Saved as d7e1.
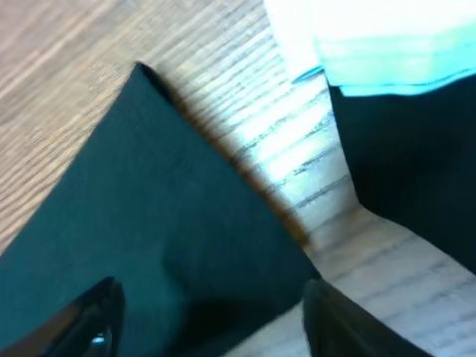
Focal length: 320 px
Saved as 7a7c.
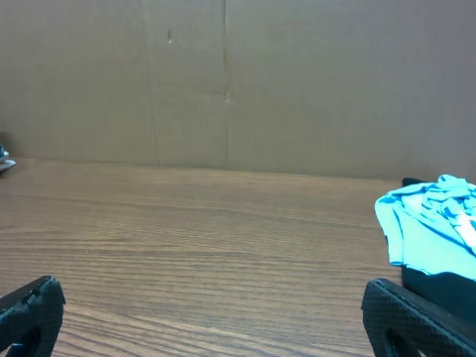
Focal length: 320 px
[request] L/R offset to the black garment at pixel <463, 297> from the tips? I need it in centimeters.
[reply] 24.1 to the right
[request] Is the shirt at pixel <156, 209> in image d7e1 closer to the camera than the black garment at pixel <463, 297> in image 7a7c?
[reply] Yes
